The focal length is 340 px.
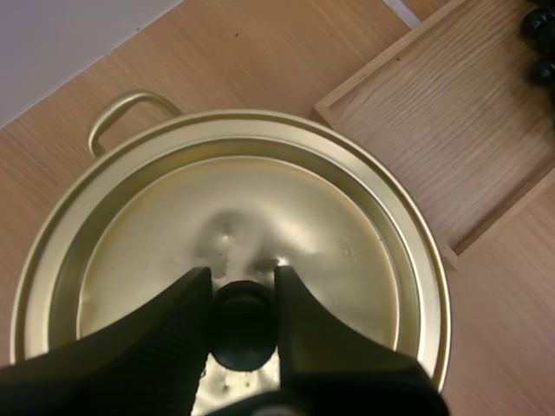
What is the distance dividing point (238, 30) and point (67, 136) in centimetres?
16.4

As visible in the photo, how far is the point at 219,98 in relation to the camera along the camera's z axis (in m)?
0.275

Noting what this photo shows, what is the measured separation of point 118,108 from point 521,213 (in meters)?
0.303

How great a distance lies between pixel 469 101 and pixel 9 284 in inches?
15.13

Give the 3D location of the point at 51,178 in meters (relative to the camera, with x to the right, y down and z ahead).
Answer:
(-0.179, -0.022, 0.258)

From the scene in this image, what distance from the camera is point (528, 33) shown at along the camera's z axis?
10.65 inches

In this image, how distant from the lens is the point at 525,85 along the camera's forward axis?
0.281 meters

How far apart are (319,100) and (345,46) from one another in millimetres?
72

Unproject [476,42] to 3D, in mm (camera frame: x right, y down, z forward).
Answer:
(165, -141, 285)

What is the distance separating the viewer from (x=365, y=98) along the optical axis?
27.1 centimetres

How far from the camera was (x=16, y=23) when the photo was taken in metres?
0.269

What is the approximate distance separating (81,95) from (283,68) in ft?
0.543

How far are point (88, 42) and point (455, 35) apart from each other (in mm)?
304

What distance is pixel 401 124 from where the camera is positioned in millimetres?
271

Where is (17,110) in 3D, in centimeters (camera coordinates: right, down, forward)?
(-20.8, -7.6, 26.1)

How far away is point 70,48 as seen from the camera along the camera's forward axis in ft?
0.875

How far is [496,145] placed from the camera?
10.73 inches

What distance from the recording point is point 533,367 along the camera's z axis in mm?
254
